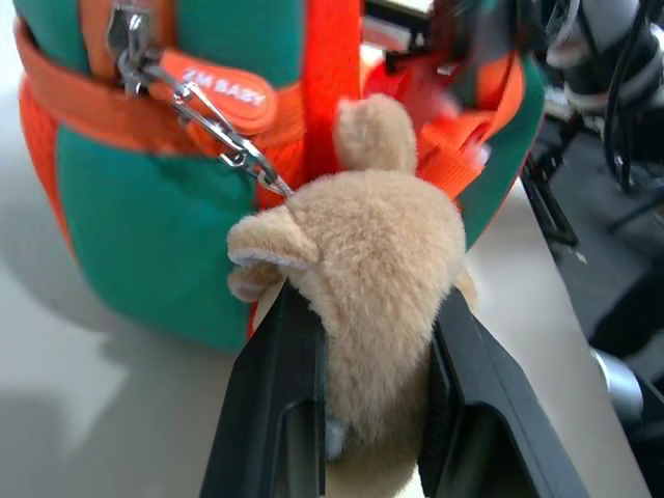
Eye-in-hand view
Q: How far is the spot at pixel [268, 91] from the spot at pixel [371, 363] in centimeters? Tell me briefly.
A: approx 7.1cm
Q: Which is farther from the spot the photo was taken from, the spot at pixel [421, 298] or the spot at pixel [268, 91]? Answer in a sentence.
A: That's the spot at pixel [268, 91].
Q: what is distance between the spot at pixel [421, 298] and the spot at pixel [429, 374]
Use centimeters. Tell me briefly.
A: Roughly 1.2cm in a straight line.
Q: I want to know how far the spot at pixel [338, 421] is from the camera. Use centimeters. Tell me briefly.
A: 6.4cm, roughly.
Q: How far is the spot at pixel [429, 374] from me, looking through this camera in centimeters? Answer in a sentence.
A: It's 6.5cm away.
Q: how far the spot at pixel [338, 421] from the spot at pixel [264, 139]
Use centimeters. Tell me briefly.
A: Roughly 7.2cm in a straight line.
Q: What's farther from the viewpoint: the spot at pixel [264, 139] or the spot at pixel [371, 363]? Answer in a sentence.
A: The more distant is the spot at pixel [264, 139].
